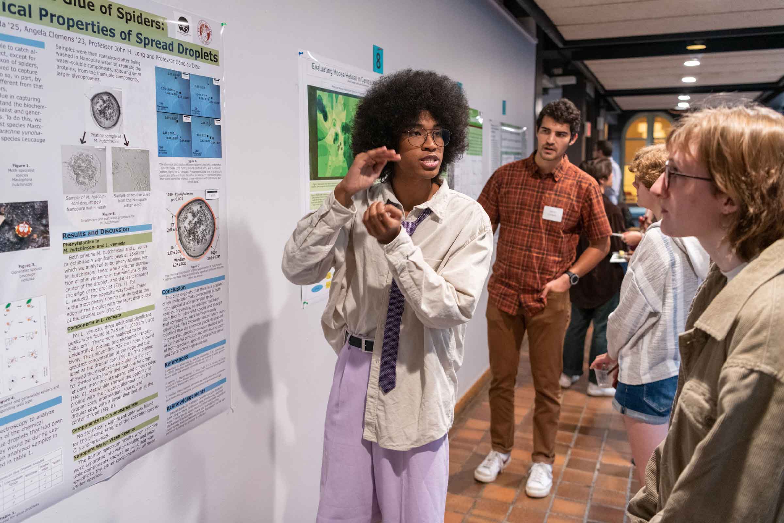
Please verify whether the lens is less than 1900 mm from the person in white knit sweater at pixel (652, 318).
No.

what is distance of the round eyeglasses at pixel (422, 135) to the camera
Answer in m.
About 2.469 m.

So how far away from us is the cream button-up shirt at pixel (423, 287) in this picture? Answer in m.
About 2.267 m.

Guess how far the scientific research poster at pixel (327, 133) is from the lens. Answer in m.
About 3.212 m.

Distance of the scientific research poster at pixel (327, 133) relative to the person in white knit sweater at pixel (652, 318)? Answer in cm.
About 134.7 cm.

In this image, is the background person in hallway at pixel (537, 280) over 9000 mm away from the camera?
No.

